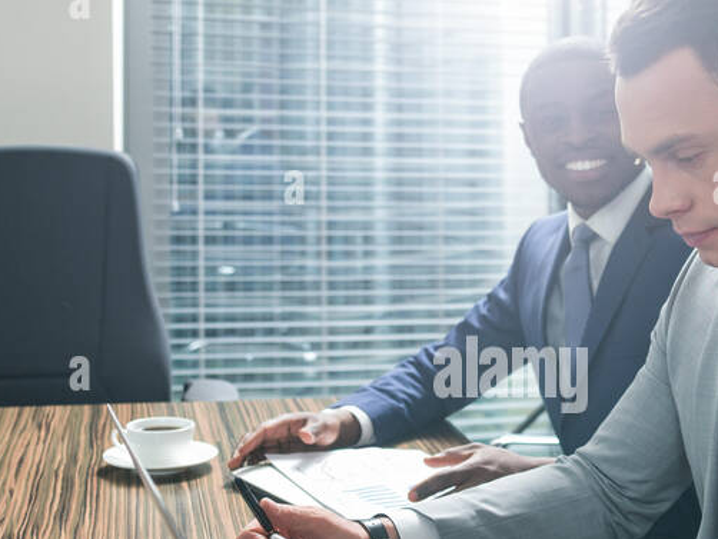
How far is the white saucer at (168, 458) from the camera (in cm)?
210.7
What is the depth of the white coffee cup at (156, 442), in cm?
206.4
